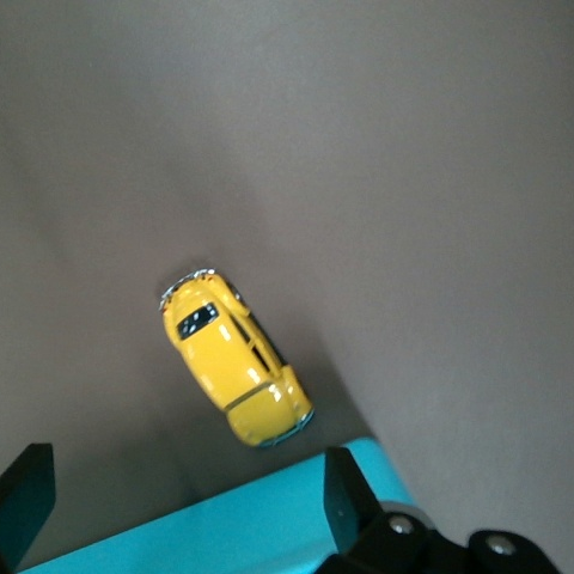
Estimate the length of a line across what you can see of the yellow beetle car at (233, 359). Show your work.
True size ~ 4.5 cm
Opposite edges: (200, 383), (266, 336)
Size in the image = sqrt((266 - 200)**2 + (383 - 336)**2) = 81 px
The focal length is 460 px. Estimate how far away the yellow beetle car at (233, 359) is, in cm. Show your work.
Distance = focal length * true size / size in the image = 460 * 4.5 / 81 = 25.6 cm
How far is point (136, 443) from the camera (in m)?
0.302
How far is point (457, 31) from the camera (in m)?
0.237
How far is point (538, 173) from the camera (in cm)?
24.3
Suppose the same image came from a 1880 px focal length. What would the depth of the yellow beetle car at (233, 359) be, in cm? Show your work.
Distance = focal length * true size / size in the image = 1880 * 4.5 / 81 = 104.4 cm
